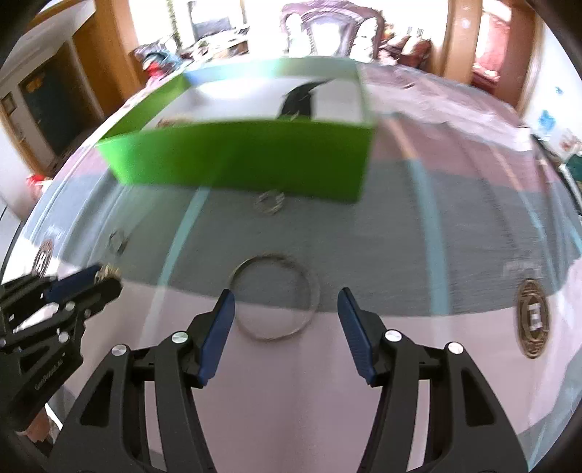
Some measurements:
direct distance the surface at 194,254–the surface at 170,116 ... 9.8 inches
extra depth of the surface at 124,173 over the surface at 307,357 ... 3.2 inches
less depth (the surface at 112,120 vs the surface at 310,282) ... The surface at 310,282
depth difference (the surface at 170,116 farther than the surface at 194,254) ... 4.2 inches
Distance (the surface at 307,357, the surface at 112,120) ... 26.3 inches
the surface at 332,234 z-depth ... 6.5 inches
